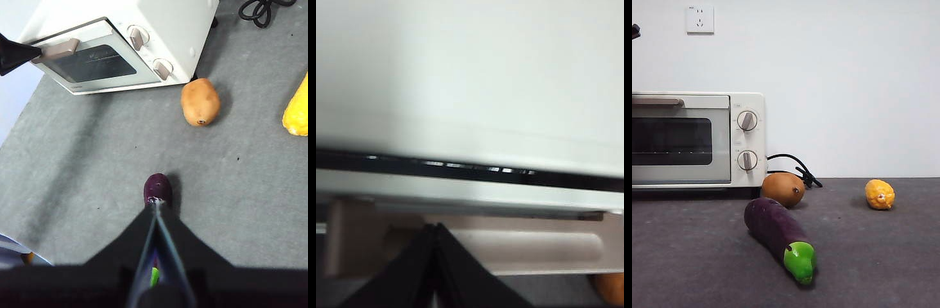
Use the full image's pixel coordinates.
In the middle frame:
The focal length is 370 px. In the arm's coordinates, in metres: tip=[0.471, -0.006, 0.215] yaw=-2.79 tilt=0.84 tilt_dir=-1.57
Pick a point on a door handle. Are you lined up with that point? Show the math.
Door handle: pixel (492, 247)
Going straight down, the gripper lands at: (435, 250)
Error right in the picture ≈ 0.030 m
Error up in the picture ≈ 0.005 m
Picture right, in the arm's axes = (cos(yaw), sin(yaw)) = (cos(-2.79), sin(-2.79)) = (-0.939, -0.344)
Picture up, in the arm's axes = (-sin(yaw), cos(yaw)) = (0.344, -0.939)
Move = error right * picture right + error up * picture up = 0.030 * (-0.939, -0.344) + 0.005 * (0.344, -0.939) = (-0.026, -0.015) m
Target = tip + move = (0.471, -0.006) + (-0.026, -0.015) = (0.445, -0.021) m
Length of the move = sqrt((-0.026)^2 + (-0.015)^2) = 0.030 m
Lined up (within 0.02 m)? 0.030 >= 0.02, so no
